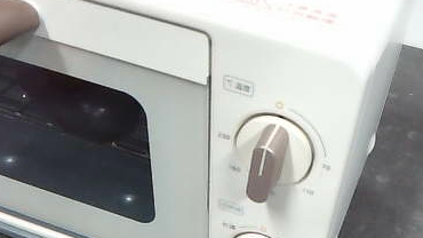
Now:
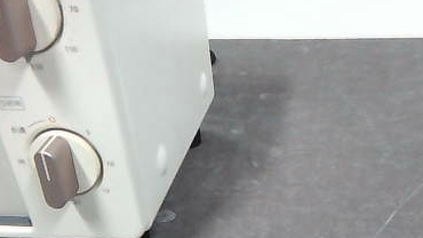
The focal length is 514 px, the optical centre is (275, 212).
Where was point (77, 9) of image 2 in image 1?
[328, 168]
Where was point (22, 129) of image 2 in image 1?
[232, 226]
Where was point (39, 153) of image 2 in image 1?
out of view
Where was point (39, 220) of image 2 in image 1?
out of view
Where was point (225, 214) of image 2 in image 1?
out of view
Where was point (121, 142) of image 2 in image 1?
out of view
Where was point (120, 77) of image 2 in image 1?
[337, 210]
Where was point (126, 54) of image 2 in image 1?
[346, 185]
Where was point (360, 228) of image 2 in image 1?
out of view
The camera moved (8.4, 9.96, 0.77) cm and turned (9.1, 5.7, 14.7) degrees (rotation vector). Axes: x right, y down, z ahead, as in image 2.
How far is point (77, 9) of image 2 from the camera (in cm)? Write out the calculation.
Same point in image 1: (328, 168)
Lens distortion: small
Without the rotation = (328, 168) rotated by (-9.1, -5.7, -14.7) degrees = (275, 244)
Disparity in y = 244 - 9 = 235 px
Pixels from centre = 244 - 212 = 32 px
Depth = (focal length × move down - pixels from centre × move ahead) / disparity = (514 × 9.96 - 32 × 0.77) / 235 = (5119.44 - 24.64) / 235 = 5094.8 / 235 = 21.7 cm
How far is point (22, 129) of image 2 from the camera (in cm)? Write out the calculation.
Same point in image 1: (232, 226)
Lens distortion: small
Without the rotation = (232, 226) rotated by (-9.1, -5.7, -14.7) degrees = (195, 326)
Disparity in y = 326 - 129 = 197 px
Pixels from centre = 326 - 212 = 114 px
Depth = (focal length × move down - pixels from centre × move ahead) / disparity = (514 × 9.96 - 114 × 0.77) / 197 = (5119.44 - 87.78) / 197 = 5031.66 / 197 = 25.5 cm
